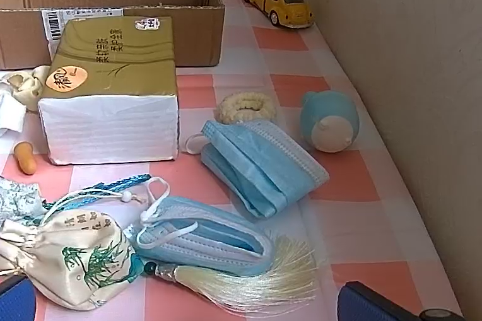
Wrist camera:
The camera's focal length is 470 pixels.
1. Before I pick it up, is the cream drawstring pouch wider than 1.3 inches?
yes
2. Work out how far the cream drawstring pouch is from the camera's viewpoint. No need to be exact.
9 inches
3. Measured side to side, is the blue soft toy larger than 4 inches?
no
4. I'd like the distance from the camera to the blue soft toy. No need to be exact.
13 inches
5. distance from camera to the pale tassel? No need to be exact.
11 inches
